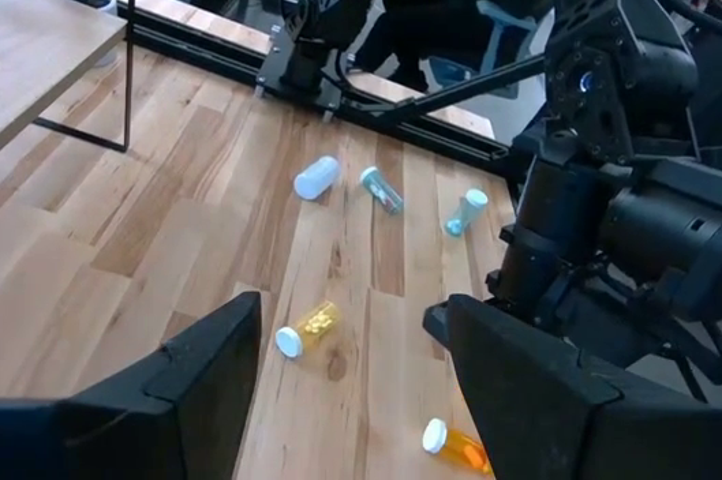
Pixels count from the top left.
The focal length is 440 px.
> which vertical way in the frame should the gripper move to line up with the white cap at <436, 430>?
Down.
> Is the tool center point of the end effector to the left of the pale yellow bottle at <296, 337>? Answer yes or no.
No.
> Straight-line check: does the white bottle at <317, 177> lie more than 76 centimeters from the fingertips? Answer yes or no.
No.
